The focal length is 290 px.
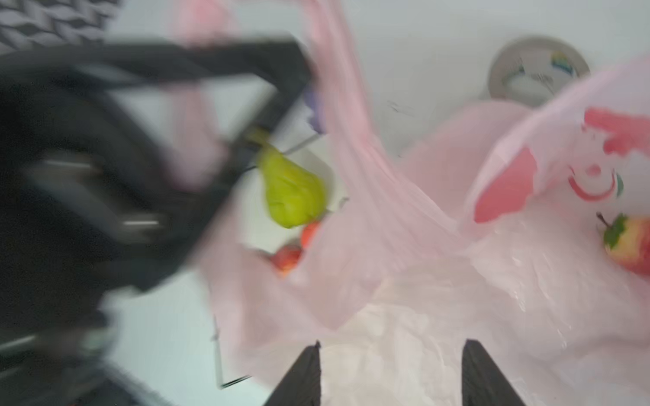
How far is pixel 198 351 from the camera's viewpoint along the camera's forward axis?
372mm

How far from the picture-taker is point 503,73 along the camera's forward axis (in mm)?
307

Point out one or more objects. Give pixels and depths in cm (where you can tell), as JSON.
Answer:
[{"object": "green leaf cap", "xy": [616, 231]}, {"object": "yellow-green pear", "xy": [292, 191], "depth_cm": 32.3}]

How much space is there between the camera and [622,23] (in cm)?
29.1

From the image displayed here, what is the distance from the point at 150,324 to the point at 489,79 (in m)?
0.497

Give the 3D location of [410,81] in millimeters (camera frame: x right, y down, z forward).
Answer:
(113, -148, 358)

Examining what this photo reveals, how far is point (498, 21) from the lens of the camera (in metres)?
0.338

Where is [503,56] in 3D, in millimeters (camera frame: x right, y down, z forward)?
(213, -164, 311)

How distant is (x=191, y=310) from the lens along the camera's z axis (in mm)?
387

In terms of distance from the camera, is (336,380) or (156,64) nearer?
(156,64)

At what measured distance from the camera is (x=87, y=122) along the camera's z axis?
9.1 centimetres

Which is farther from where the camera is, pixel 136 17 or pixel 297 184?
pixel 136 17

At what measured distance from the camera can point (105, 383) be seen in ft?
1.276

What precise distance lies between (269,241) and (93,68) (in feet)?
0.962

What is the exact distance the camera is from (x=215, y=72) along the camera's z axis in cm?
9.8

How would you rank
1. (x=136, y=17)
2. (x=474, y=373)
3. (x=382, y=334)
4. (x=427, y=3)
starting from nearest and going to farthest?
(x=474, y=373) < (x=382, y=334) < (x=427, y=3) < (x=136, y=17)
